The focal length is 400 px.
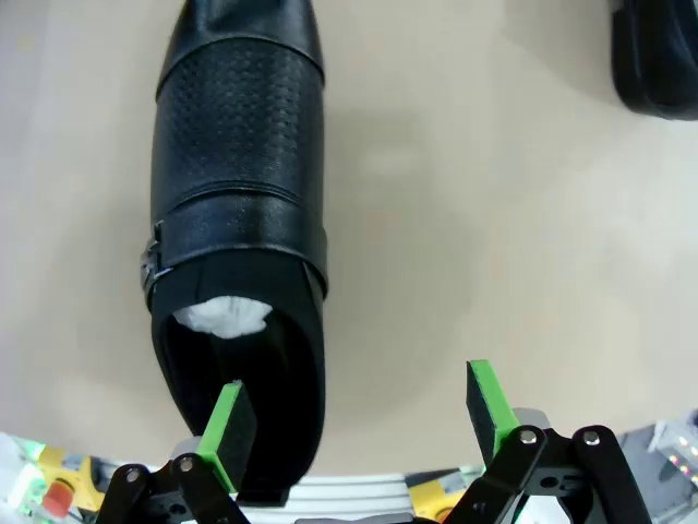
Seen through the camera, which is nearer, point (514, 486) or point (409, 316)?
point (514, 486)

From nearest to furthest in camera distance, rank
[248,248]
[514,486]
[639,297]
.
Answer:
[514,486]
[248,248]
[639,297]

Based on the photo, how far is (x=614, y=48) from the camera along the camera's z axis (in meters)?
0.211

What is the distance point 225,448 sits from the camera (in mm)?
108

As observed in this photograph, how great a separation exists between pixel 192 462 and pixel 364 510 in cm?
47.4

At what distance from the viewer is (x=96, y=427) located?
23.8cm

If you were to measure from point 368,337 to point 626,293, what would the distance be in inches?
8.56

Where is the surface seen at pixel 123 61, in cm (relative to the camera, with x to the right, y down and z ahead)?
(-12.9, -11.7, 17.7)

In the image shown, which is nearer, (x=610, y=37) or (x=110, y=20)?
(x=110, y=20)

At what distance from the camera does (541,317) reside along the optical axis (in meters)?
0.260

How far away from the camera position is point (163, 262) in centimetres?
14.0

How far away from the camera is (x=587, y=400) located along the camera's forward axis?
29.5cm

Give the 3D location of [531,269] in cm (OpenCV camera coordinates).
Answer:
(12.2, 0.0, 24.8)

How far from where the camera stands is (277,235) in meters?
0.141

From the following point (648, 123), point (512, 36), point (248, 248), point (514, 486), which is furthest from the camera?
point (648, 123)

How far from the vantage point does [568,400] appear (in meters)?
0.290

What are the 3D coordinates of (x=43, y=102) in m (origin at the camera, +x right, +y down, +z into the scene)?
(-0.188, -0.102, 0.173)

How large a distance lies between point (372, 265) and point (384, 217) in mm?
29

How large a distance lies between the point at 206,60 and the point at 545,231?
8.85 inches

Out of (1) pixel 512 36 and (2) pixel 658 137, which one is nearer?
(1) pixel 512 36

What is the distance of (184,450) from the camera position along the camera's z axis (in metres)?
0.102

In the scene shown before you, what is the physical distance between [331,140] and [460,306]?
13.1cm
